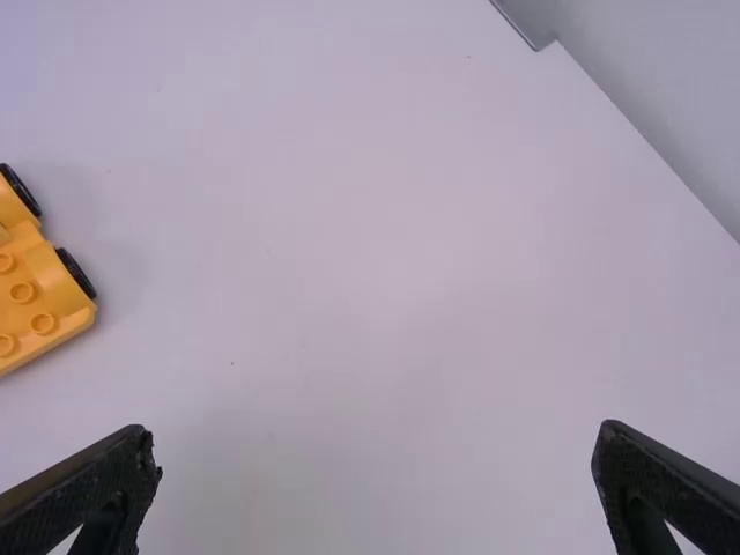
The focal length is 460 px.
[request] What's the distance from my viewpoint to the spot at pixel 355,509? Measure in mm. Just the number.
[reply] 223
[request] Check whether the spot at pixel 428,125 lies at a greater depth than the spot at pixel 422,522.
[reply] yep
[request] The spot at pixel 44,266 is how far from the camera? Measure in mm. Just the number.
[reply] 186
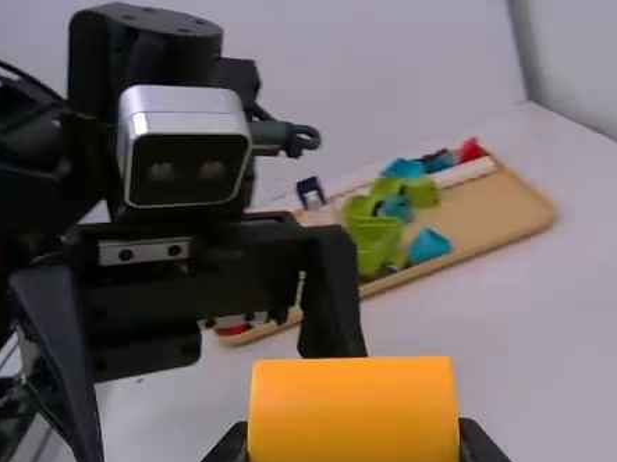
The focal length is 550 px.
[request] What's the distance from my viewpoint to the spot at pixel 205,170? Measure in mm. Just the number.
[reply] 206
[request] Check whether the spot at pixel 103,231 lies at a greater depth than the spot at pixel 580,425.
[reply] nope
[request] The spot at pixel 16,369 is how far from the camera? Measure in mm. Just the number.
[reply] 632
